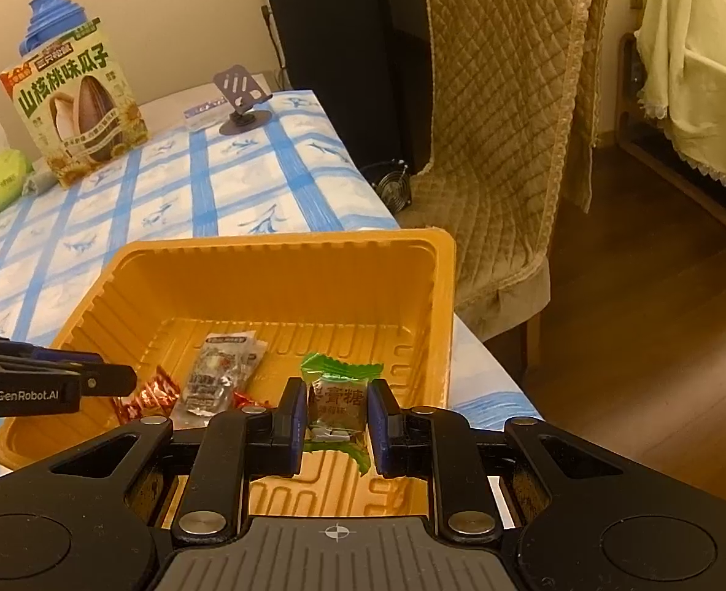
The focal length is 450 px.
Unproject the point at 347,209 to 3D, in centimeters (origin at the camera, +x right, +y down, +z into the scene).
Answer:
(-1.5, -8.4, 44.9)

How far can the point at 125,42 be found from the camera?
1.11 meters

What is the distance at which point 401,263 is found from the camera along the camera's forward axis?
30.5 centimetres

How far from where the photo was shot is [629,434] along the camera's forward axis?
3.134 ft

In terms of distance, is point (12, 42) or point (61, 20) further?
point (12, 42)

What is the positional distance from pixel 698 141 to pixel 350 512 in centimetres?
178.8

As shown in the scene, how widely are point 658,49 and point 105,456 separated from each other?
6.280 feet

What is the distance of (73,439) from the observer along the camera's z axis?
273mm

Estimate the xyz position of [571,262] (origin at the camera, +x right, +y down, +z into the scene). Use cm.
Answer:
(67.8, -10.2, 138.6)

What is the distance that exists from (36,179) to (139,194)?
30.1 cm

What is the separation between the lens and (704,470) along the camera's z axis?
827 mm

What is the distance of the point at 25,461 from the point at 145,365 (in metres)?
0.14

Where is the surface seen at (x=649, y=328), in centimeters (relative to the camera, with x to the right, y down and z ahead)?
(83.5, 10.1, 115.2)

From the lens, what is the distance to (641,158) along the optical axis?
5.611 ft

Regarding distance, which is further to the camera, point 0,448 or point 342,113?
point 342,113

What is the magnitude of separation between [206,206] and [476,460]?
1.625 feet

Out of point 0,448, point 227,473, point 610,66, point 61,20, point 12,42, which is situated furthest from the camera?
point 610,66

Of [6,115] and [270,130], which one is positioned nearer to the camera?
[270,130]

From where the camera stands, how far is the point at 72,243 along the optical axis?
0.52m

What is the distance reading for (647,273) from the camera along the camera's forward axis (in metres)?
1.29

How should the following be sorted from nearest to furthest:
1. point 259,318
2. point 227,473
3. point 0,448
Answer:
point 227,473
point 0,448
point 259,318

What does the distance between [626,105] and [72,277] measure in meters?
2.11

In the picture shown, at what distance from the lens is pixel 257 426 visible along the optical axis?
0.305ft
